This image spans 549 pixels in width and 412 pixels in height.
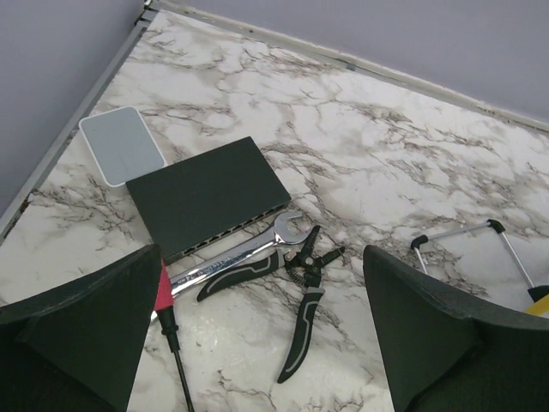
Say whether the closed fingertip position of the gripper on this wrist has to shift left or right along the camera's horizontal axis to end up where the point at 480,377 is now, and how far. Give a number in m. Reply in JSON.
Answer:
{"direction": "right", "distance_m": 0.046}

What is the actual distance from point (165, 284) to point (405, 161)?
1.202ft

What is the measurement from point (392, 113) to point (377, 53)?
0.124 m

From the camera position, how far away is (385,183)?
46.4 centimetres

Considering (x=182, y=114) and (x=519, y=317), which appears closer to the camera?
(x=519, y=317)

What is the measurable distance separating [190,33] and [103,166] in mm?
281

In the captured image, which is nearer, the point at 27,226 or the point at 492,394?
the point at 492,394

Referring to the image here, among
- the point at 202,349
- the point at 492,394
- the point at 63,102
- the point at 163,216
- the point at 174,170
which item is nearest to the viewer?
the point at 492,394

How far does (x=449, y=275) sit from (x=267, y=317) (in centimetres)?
23.7

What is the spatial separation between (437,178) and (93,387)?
1.623 feet

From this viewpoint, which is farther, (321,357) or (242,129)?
(242,129)

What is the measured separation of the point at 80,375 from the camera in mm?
87

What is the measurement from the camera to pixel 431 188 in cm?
47.5

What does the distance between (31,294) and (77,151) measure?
16.9 centimetres

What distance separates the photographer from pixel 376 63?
58.5 centimetres

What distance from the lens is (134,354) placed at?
11.9 cm

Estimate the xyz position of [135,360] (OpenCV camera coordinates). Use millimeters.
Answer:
(-51, 54, 120)

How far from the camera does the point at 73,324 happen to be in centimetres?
8.4

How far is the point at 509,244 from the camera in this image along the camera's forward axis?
0.454 m

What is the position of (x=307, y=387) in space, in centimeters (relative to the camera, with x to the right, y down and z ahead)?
(3.0, 17.6, 33.1)

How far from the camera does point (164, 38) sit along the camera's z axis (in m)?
0.509

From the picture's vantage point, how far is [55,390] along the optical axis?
0.078m

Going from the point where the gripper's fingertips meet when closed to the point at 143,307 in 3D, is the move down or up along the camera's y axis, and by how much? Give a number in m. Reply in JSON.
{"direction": "down", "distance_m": 0.018}

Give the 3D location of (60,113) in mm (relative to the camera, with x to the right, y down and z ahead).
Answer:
(-281, -125, 431)

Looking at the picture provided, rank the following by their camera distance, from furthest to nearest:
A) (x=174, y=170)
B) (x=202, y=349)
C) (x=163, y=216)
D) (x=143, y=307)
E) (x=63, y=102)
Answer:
(x=63, y=102), (x=174, y=170), (x=163, y=216), (x=202, y=349), (x=143, y=307)

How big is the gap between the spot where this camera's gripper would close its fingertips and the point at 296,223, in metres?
0.262

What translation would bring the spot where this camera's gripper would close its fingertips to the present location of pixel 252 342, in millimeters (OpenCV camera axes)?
(-18, 115, 191)
